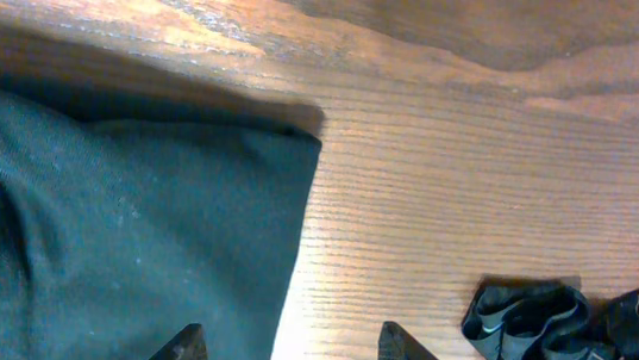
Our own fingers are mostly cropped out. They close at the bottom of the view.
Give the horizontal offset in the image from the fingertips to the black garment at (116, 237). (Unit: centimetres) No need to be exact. left by 8
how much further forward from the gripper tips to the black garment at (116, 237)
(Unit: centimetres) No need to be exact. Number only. 9
